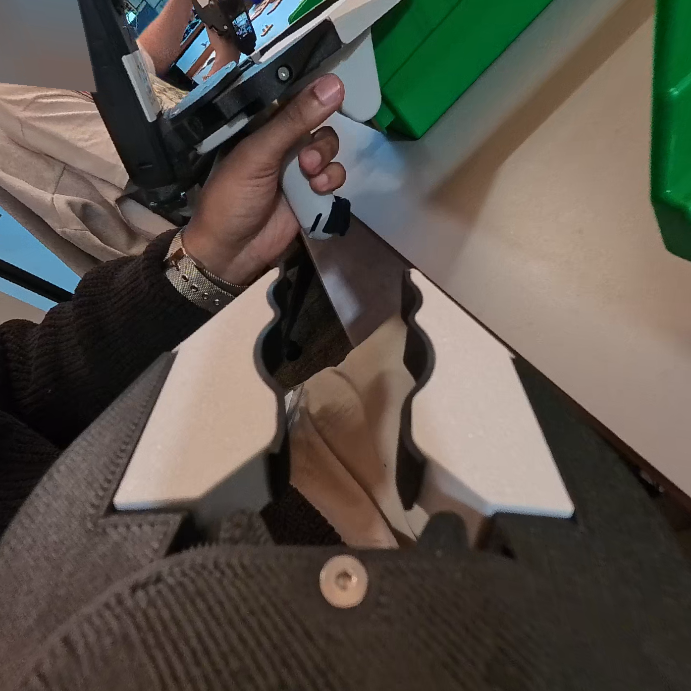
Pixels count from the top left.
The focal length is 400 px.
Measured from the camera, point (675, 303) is 13.7 cm away.
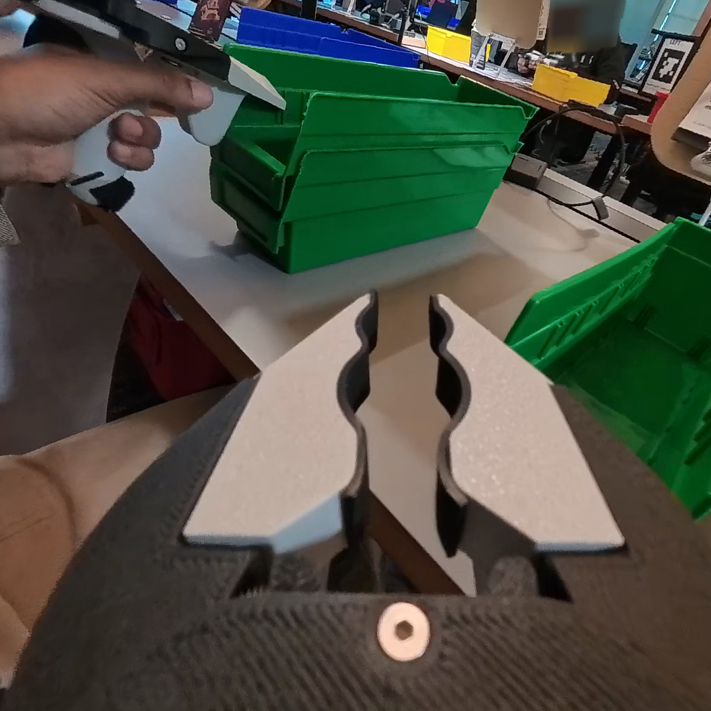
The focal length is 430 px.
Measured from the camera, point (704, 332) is 34.9 cm away.
